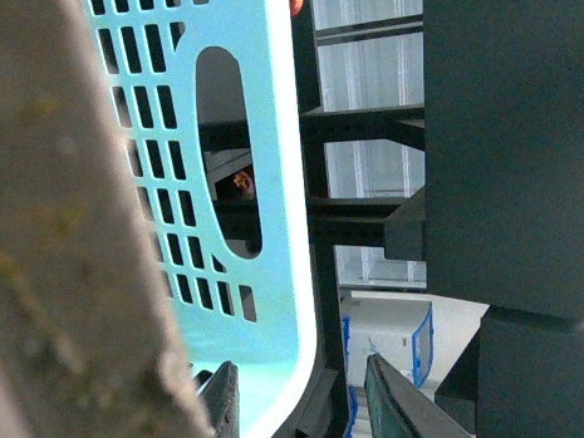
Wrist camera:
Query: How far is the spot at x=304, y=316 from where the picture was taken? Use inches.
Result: Approx. 9.9 in
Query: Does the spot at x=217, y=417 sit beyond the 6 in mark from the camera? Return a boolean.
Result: False
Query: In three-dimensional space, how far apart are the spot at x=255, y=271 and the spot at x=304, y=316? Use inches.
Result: Approx. 1.3 in
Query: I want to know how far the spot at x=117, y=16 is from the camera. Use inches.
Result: Approx. 9.5 in
